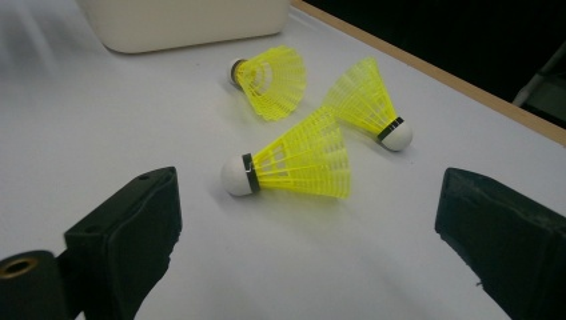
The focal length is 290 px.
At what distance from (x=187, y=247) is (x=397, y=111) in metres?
0.252

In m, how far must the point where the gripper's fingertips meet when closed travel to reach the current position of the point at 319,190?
0.076

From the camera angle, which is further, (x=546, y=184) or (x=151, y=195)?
(x=546, y=184)

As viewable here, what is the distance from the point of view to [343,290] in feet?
0.540

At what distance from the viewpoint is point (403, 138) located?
9.75 inches

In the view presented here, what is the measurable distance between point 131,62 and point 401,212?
30.1 cm

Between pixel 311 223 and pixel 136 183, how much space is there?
0.437 feet

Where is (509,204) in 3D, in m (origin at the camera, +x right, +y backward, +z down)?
(0.055, -0.069, 0.011)

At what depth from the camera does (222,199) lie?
0.198m

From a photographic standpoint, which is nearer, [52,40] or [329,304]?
[329,304]

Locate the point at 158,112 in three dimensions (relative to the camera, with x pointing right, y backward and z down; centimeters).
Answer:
(-10.9, -25.4, -4.3)

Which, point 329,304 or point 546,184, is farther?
point 546,184

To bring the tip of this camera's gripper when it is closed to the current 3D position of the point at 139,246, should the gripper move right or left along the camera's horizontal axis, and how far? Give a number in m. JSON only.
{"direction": "left", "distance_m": 0.043}

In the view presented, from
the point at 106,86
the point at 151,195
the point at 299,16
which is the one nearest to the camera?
the point at 151,195

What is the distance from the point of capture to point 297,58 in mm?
260

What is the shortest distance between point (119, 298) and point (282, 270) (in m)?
0.118

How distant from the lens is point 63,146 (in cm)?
21.1

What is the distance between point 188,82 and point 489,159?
30.4cm

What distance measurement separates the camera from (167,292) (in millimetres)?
150

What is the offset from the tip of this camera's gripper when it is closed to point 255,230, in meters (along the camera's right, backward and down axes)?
(-0.026, -0.072, 0.036)

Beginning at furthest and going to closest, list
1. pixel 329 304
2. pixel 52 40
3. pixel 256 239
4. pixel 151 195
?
pixel 52 40 > pixel 256 239 > pixel 329 304 > pixel 151 195

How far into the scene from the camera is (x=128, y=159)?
21.1cm

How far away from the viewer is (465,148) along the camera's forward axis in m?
0.281

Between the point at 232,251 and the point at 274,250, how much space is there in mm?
25

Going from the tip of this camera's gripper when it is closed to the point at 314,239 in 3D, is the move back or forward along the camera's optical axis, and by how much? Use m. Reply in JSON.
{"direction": "forward", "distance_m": 0.073}

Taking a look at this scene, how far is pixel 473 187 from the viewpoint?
79 millimetres

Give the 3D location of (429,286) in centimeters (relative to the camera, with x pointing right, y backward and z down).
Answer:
(8.9, -17.4, 7.6)
